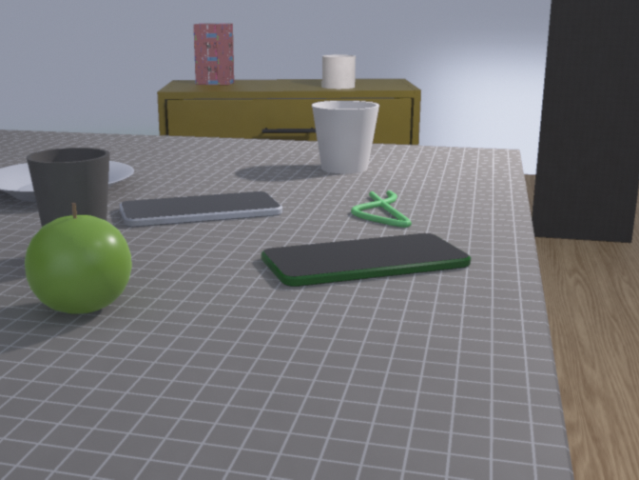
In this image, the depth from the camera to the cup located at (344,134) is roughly 95 cm.
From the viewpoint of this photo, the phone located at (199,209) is 78 cm away.
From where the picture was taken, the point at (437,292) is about 59 cm away.
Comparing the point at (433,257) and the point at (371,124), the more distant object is the point at (371,124).
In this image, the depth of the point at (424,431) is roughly 40 cm.
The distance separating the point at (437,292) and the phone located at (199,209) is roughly 29 cm.
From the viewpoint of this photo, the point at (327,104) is 101 cm away.
